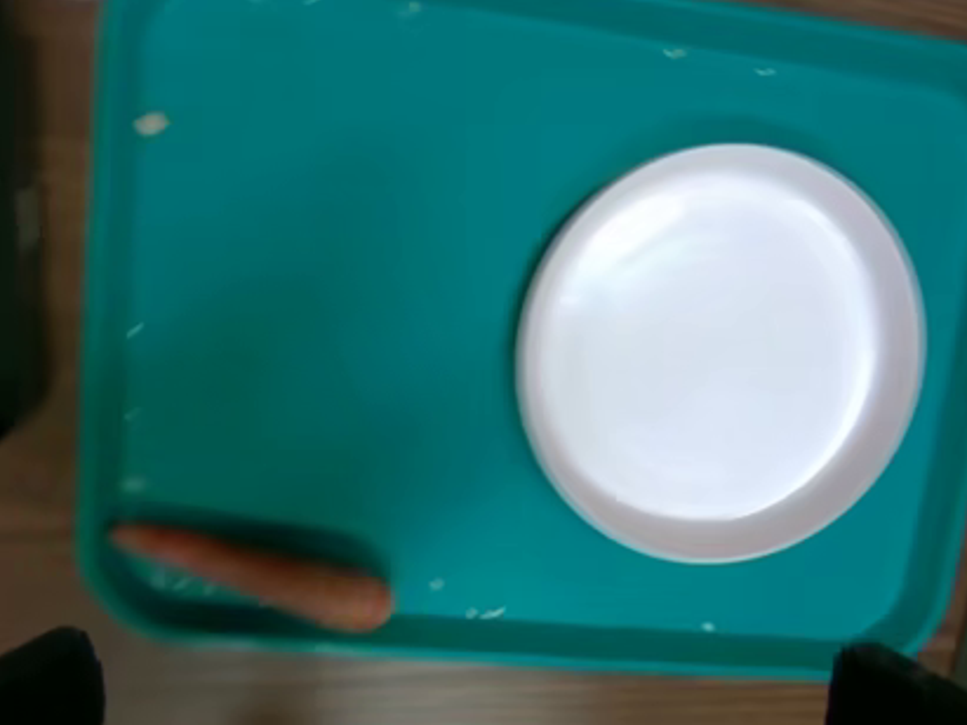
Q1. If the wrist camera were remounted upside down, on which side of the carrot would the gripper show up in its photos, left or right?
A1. Left.

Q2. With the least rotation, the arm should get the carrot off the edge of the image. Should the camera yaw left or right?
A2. Right.

